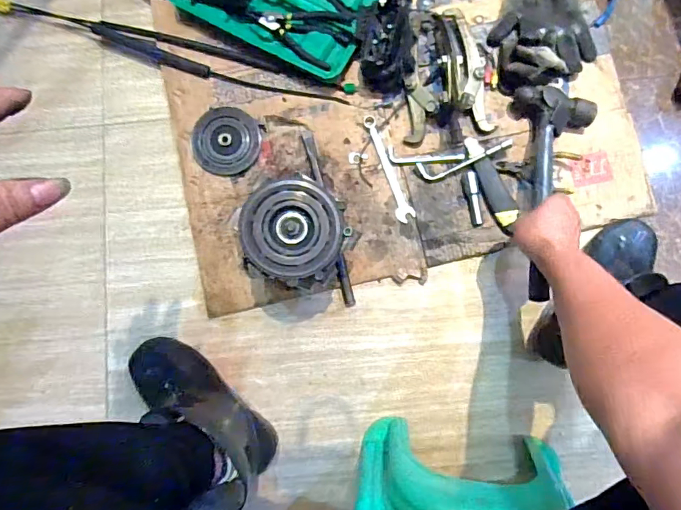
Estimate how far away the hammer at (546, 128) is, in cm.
63.7
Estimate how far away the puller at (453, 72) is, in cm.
66.7
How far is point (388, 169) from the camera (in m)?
0.697
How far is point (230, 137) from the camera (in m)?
0.690
